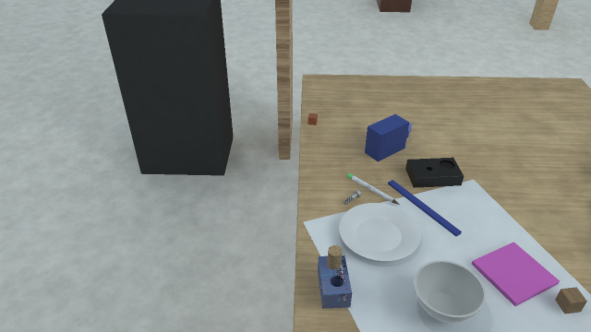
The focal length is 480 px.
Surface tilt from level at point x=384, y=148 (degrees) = 90
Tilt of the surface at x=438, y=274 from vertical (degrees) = 27
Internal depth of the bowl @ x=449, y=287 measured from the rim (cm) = 4.6
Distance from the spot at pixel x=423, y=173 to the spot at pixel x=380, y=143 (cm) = 11.1
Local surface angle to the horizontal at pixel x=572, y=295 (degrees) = 1
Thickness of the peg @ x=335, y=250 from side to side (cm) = 2.2
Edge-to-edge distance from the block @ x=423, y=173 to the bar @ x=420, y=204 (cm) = 2.2
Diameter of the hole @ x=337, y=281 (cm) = 2.2
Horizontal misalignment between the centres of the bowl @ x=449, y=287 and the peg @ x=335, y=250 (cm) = 17.8
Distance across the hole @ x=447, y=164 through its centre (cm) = 3.2
